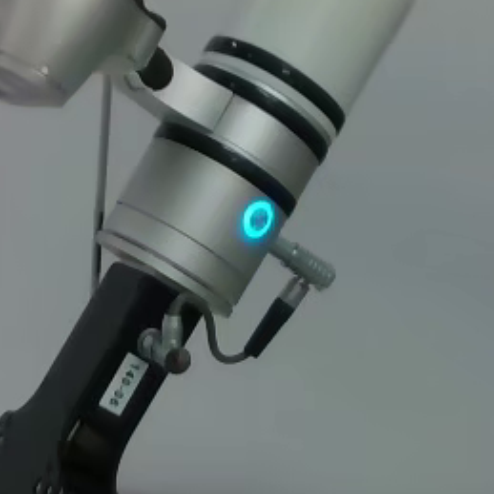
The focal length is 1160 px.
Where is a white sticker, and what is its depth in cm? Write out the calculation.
Pixel: (117, 397)
Edges: (108, 411), (139, 359)
Apparent size = √((139 - 108)² + (411 - 359)²) = 61 px
Physical size ≈ 2.4 cm
Distance from the camera = focal length × physical size / apparent size = 1160 × 2.4 / 61 = 45.6 cm
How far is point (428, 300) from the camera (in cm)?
76.8
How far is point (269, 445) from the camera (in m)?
0.807
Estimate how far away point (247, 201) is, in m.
0.436
